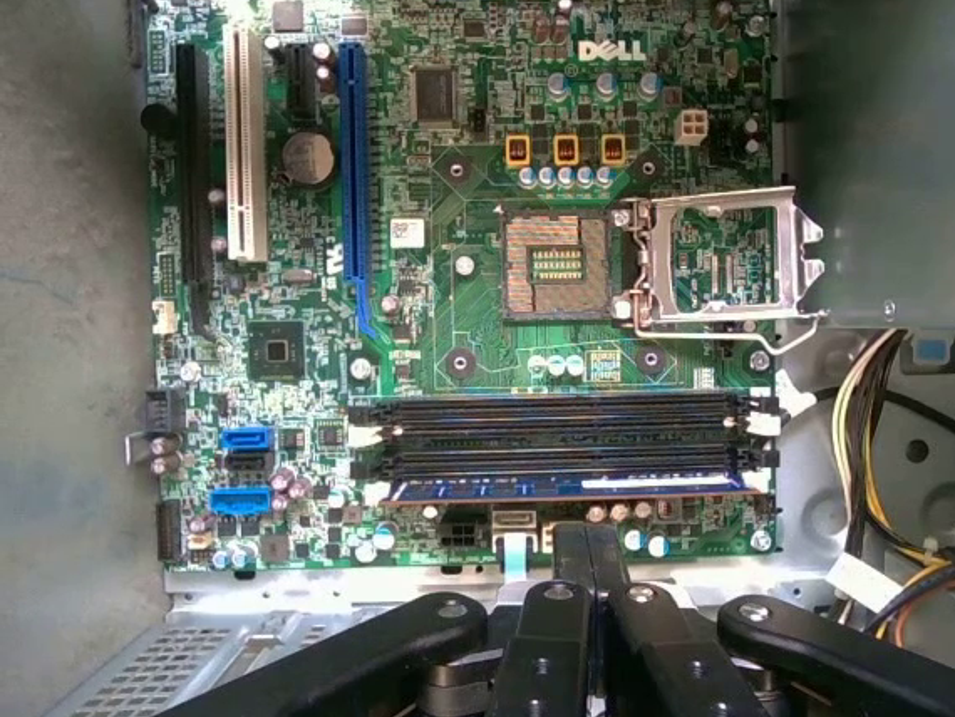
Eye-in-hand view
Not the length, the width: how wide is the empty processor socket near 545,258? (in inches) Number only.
1.6
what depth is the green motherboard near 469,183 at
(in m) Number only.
0.258
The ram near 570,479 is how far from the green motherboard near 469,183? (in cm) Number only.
12.0
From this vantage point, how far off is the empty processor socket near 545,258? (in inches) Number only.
10.2
